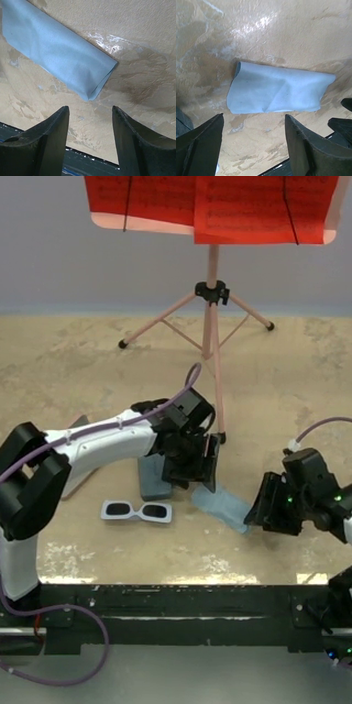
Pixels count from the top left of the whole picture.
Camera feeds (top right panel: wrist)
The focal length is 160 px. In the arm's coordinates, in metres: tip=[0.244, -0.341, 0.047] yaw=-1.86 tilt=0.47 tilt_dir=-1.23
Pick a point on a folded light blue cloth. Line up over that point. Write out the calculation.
Folded light blue cloth: pixel (277, 92)
Spot straight below the gripper: (242, 96)
Gap right in the picture ≈ 0.039 m
Gap up in the picture ≈ 0.000 m
Picture right, in the arm's axes = (cos(yaw), sin(yaw)) = (cos(-1.86), sin(-1.86)) = (-0.285, -0.958)
Picture up, in the arm's axes = (-sin(yaw), cos(yaw)) = (0.958, -0.285)
Move = gap right * picture right + gap up * picture up = 0.039 * (-0.285, -0.958) + 0.000 * (0.958, -0.285) = (-0.011, -0.037) m
Target = tip + move = (0.244, -0.341) + (-0.011, -0.037) = (0.233, -0.378) m
Length of the move = sqrt((-0.011)^2 + (-0.037)^2) = 0.039 m
Lined up before moving (within 0.02 m)? 0.039 >= 0.02, so no
